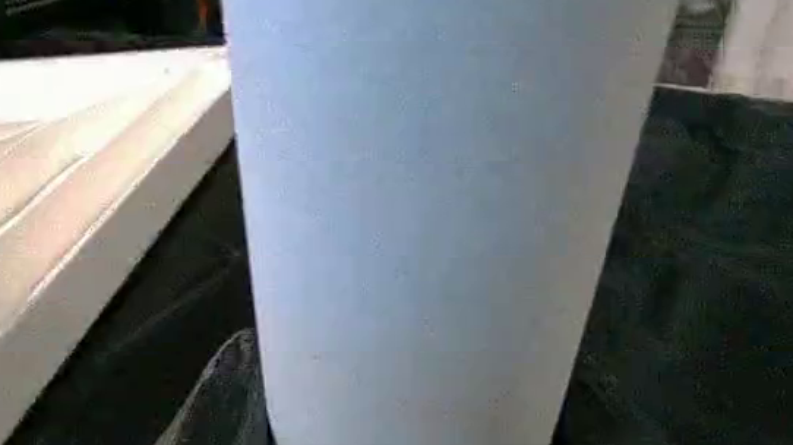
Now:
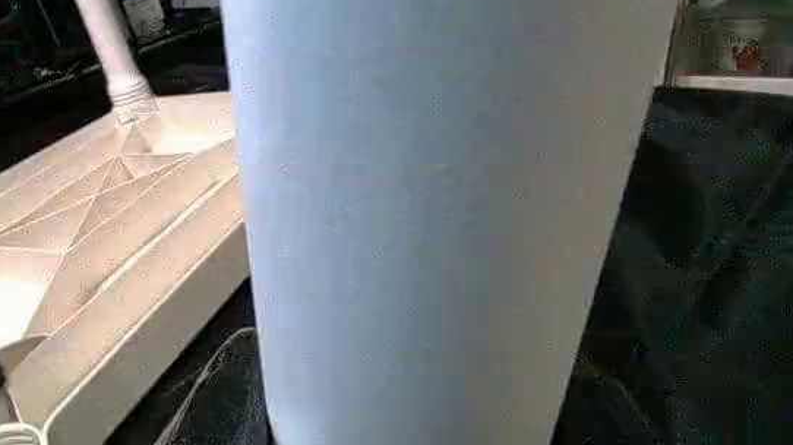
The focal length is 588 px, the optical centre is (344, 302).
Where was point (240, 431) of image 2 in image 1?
on the gripper
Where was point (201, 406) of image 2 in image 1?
on the gripper
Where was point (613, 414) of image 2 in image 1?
on the gripper
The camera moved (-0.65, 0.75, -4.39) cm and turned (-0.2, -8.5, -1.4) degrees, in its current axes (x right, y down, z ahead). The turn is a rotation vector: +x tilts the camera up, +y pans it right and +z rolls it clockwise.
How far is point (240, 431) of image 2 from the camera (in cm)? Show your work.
Match in image 1: it moves with the camera, so can't triangulate
Depth ≈ 6.7 cm
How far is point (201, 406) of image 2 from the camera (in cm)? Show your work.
Match in image 1: it moves with the camera, so can't triangulate
Depth ≈ 7.1 cm
